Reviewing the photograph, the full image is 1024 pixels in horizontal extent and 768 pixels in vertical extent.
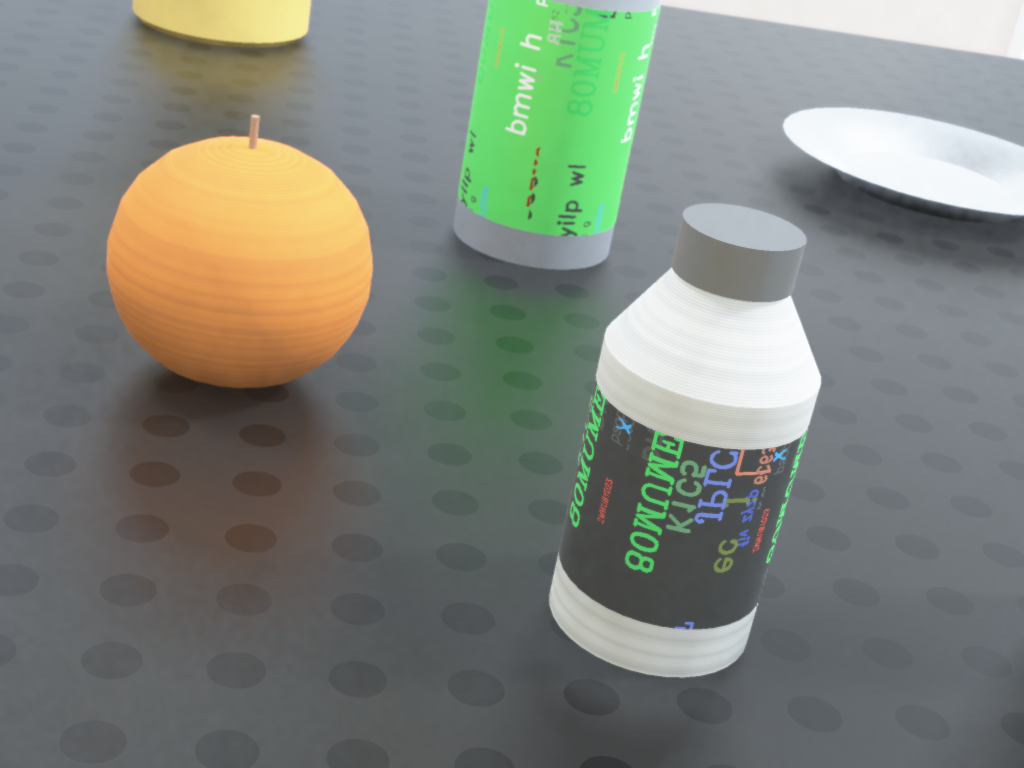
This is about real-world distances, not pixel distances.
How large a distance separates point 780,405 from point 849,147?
0.53m

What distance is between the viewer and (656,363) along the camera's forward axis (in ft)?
1.18

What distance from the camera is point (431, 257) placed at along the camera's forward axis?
618 millimetres

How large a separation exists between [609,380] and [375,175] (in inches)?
13.81

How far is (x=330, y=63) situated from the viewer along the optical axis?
85.5 centimetres

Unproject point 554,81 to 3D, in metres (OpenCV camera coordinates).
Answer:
(0.017, -0.118, 0.593)

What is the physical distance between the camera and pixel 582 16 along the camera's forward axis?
58.2 cm

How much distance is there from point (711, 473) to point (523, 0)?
28.5cm

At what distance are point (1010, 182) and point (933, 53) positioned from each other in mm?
353

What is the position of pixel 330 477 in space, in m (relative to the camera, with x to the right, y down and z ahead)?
(-0.054, 0.028, 0.449)

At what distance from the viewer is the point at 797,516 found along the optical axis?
0.47 metres

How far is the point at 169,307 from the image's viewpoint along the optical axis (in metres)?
0.45

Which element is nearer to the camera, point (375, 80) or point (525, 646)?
point (525, 646)

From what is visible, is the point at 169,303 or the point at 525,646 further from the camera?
the point at 169,303

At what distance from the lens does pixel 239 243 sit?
1.454 feet

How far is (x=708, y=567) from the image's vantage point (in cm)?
37.4

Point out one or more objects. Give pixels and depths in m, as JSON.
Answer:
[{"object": "bottle", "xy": [689, 451], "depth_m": 0.360}]

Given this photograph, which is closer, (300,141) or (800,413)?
(800,413)
